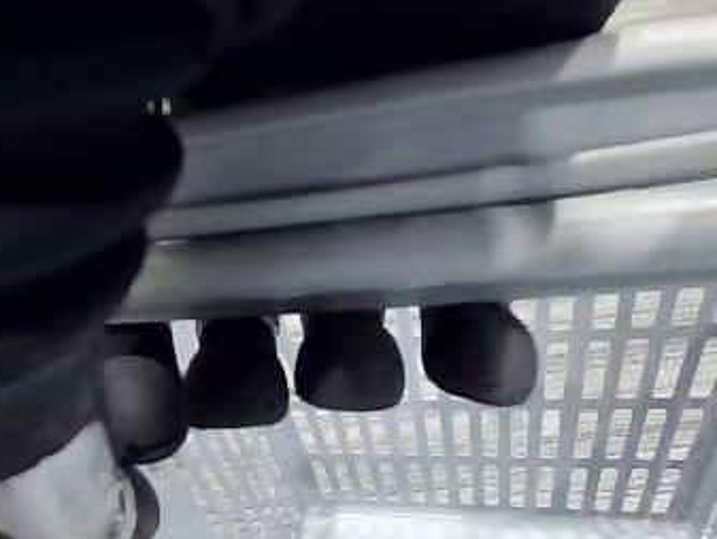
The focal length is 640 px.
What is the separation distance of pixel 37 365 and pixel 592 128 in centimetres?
6.7

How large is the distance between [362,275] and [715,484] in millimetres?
292

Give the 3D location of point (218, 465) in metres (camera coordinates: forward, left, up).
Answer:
(0.289, 0.064, -0.091)

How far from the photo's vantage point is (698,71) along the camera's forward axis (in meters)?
0.082

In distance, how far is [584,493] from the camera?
1.156ft

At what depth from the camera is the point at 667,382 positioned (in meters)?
0.304

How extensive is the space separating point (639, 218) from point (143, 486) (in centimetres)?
8.0

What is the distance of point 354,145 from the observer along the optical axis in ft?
0.281

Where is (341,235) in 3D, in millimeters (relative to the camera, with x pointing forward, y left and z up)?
(93, 2, 5)

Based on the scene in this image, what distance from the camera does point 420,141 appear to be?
85 mm

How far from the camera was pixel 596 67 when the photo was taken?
3.19 inches

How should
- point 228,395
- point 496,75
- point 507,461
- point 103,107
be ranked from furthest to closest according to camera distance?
point 507,461 → point 228,395 → point 496,75 → point 103,107

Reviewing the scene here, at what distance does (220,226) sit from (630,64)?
52 millimetres

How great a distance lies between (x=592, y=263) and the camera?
3.59 inches

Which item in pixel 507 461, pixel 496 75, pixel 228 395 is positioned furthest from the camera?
pixel 507 461

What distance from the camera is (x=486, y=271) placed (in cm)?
9.2

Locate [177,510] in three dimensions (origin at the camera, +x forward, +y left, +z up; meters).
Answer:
(0.248, 0.073, -0.098)

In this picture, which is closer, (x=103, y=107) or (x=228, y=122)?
(x=103, y=107)

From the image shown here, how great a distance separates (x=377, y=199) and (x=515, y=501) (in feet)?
1.028

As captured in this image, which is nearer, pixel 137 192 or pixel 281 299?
pixel 137 192

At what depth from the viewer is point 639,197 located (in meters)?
0.091

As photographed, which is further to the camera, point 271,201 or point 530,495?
point 530,495

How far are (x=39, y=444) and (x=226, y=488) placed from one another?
249mm
